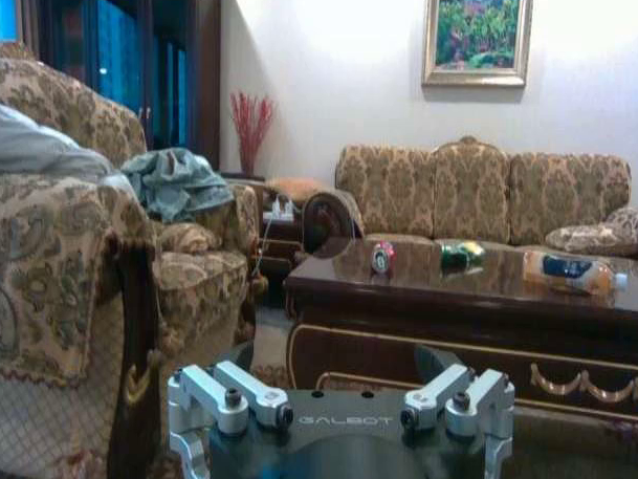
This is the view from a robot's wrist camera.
The spot at pixel (227,72) or the spot at pixel (393,158): which one is nearer the camera? Reply in plain English.
=> The spot at pixel (393,158) is nearer the lens.
depth from camera for the spot at pixel (8,99)
Reply in plain English.
=> Its depth is about 113 centimeters.
What distance separates the spot at pixel (315,75) from the camera? Reply in plain English.
=> Its depth is about 296 centimeters.
